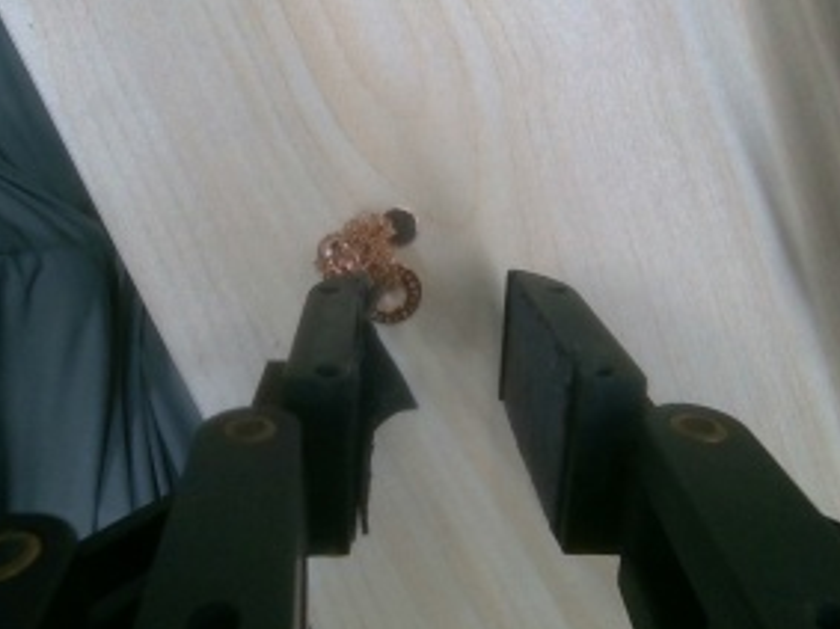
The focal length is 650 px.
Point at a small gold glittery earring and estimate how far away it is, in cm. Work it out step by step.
Position in the image: (354, 250)
Edge pixels: (322, 272), (402, 264)
Apparent span = sqrt((402 - 322)**2 + (272 - 264)**2) = 80 px
Physical span ~ 1.5 cm
Depth = focal length * physical span / apparent span = 650 * 1.5 / 80 = 12.2 cm
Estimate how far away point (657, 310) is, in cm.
11.9
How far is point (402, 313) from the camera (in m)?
0.122
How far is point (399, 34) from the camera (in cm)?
11.4
